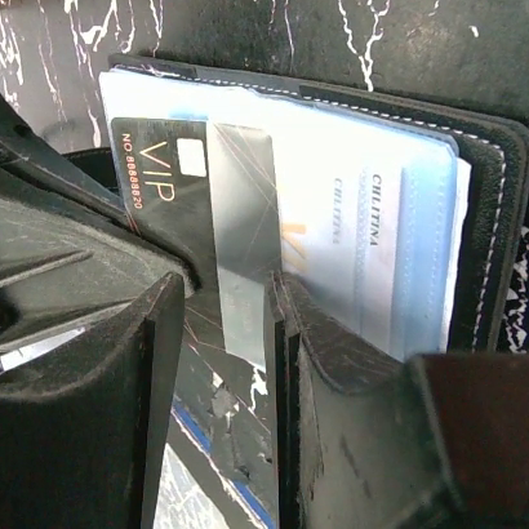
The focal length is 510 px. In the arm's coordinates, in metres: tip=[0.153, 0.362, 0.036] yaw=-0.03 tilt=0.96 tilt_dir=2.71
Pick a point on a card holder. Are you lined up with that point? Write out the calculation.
Card holder: pixel (498, 147)
Going straight down, the gripper lands at: (248, 269)
Offset right in the picture ~ 0.059 m
Offset up in the picture ~ 0.060 m
Picture right, in the arm's axes = (cos(yaw), sin(yaw)) = (cos(-0.03), sin(-0.03)) = (1.000, -0.030)
Picture up, in the arm's axes = (-sin(yaw), cos(yaw)) = (0.030, 1.000)
Move = offset right * picture right + offset up * picture up = 0.059 * (1.000, -0.030) + 0.060 * (0.030, 1.000) = (0.061, 0.058) m
Target = tip + move = (0.153, 0.362) + (0.061, 0.058) = (0.214, 0.420) m
Length of the move = sqrt(0.061**2 + 0.058**2) = 0.084 m
Lined up (within 0.02 m)? 0.084 >= 0.02, so no
